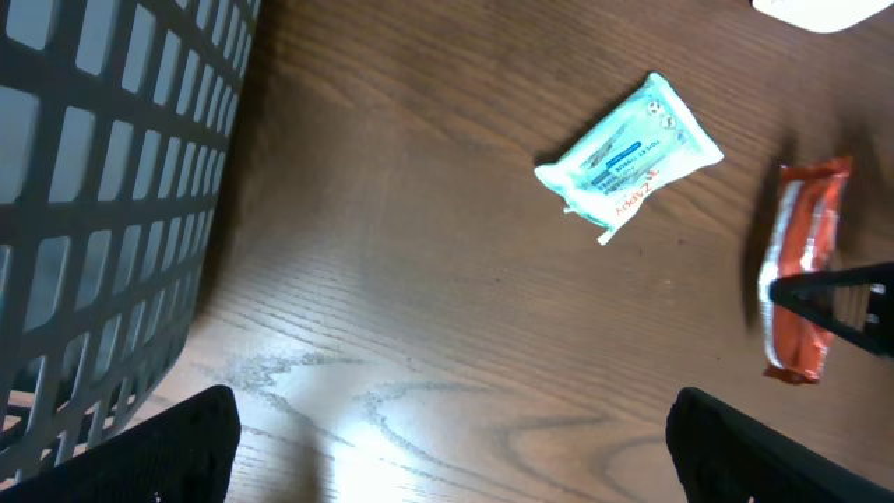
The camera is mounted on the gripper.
I need to know whether the orange snack packet @ 812,186 is less than 0.3 meters from the hand's fingertips. Answer yes or no. No
